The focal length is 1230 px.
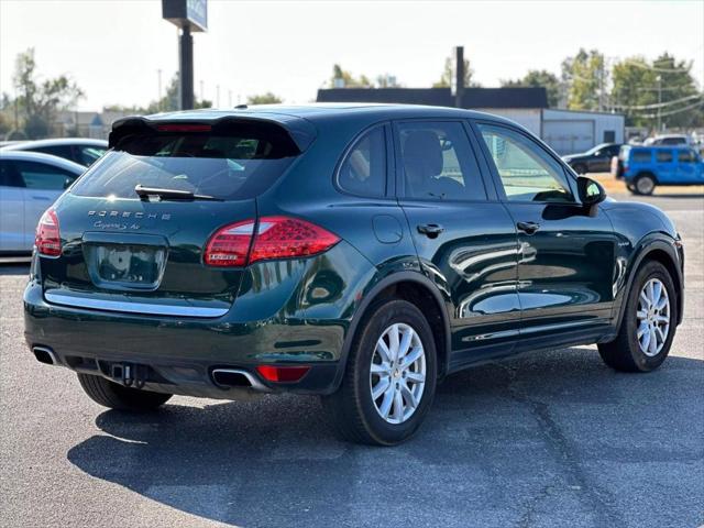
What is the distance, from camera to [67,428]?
693 cm

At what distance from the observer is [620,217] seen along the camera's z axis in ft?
27.3

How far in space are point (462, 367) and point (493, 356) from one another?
0.95 ft

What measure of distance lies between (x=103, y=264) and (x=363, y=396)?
4.82ft

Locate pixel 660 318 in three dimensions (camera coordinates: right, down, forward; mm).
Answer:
(2195, 387, 8758)

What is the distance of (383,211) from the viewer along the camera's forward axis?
6418 mm

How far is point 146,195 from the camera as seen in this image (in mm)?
6188

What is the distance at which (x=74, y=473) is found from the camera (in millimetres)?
5984

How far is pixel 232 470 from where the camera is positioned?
6.05 meters

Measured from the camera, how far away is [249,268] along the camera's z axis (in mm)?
5809

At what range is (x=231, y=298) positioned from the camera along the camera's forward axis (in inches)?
230

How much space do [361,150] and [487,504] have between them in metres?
2.07

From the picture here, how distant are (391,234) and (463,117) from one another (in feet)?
4.27

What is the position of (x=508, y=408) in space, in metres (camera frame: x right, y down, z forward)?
(0.95, 0.88, 7.47)

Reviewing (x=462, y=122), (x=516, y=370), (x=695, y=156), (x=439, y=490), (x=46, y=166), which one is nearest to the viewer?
(x=439, y=490)

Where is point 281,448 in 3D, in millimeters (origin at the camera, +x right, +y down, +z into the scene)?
(-374, 972, 6492)

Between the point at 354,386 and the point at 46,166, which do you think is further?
the point at 46,166

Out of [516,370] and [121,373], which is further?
[516,370]

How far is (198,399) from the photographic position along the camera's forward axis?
25.5ft

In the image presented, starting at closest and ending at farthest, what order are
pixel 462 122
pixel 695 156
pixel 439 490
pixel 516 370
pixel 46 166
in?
pixel 439 490, pixel 462 122, pixel 516 370, pixel 46 166, pixel 695 156

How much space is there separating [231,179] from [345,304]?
835mm

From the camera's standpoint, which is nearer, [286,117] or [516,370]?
[286,117]

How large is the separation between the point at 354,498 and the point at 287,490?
0.34 meters
